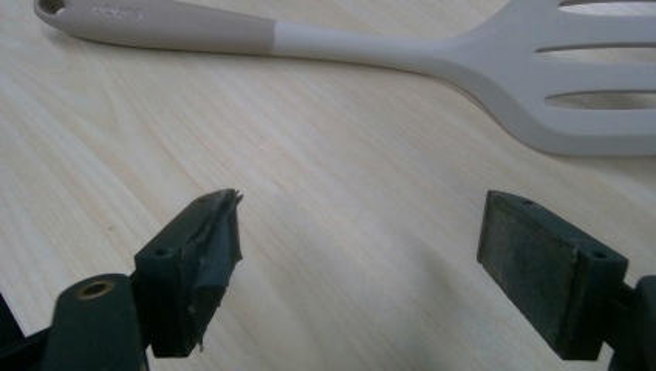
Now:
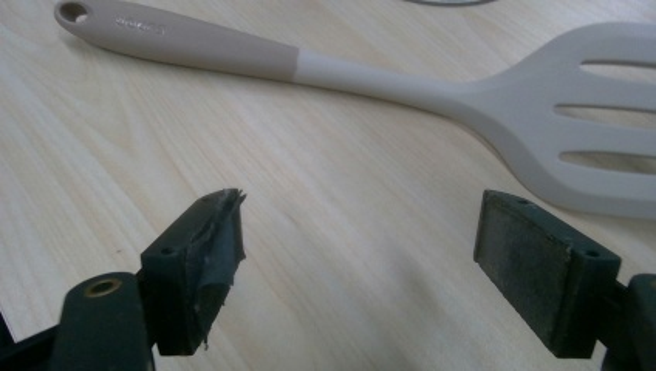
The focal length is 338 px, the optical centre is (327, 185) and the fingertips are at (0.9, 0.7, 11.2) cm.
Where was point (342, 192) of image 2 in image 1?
[328, 156]
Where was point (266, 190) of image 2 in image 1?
[252, 159]
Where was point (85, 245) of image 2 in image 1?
[78, 224]
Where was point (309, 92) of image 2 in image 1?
[290, 64]
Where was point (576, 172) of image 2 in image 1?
[563, 115]
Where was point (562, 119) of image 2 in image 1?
[544, 64]
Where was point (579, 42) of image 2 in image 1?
out of view
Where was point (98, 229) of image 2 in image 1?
[89, 209]
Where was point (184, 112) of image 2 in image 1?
[167, 92]
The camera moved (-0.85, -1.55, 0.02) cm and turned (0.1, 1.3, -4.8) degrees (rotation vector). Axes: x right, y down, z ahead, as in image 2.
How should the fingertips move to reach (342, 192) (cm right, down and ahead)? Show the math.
Same point in image 1: (328, 156)
Lens distortion: small
Without the rotation = (328, 156) rotated by (-0.1, -1.3, 4.8) degrees = (323, 156)
Shift in y = 156 - 192 = -36 px
Pixels from centre = 156 - 185 = -29 px
Depth = (focal length × move down - pixels from centre × move ahead) / shift = (338 × (-1.55) - (-29) × 0.02) / (-36) = (-523.9 - (-0.58)) / (-36) = -523.32 / (-36) = 14.5 cm
Right of the camera = (x - centre x) × depth / focal length = (342 - 327) × 14.5 / 338 = 0.6 cm
Down from the camera = (y - centre y) × depth / focal length = (192 - 185) × 14.5 / 338 = 0.3 cm
From the fingertips = (right, down, depth) - fingertips = (0.6, 0.3, 14.5) - (0.9, 0.7, 11.2) = (-0.3, -0.4, 3.3) cm
Is that point where the fingertips would close? no
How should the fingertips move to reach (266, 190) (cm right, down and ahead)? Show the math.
Same point in image 1: (252, 159)
Lens distortion: small
Without the rotation = (252, 159) rotated by (-0.1, -1.3, 4.8) degrees = (246, 153)
Shift in y = 153 - 190 = -37 px
Pixels from centre = 153 - 185 = -32 px
Depth = (focal length × move down - pixels from centre × move ahead) / shift = (338 × (-1.55) - (-32) × 0.02) / (-37) = (-523.9 - (-0.64)) / (-37) = -523.26 / (-37) = 14.1 cm
Right of the camera = (x - centre x) × depth / focal length = (266 - 327) × 14.1 / 338 = -2.5 cm
Down from the camera = (y - centre y) × depth / focal length = (190 - 185) × 14.1 / 338 = 0.2 cm
From the fingertips = (right, down, depth) - fingertips = (-2.5, 0.2, 14.1) - (0.9, 0.7, 11.2) = (-3.4, -0.5, 2.9) cm
Is that point where the fingertips would close? no
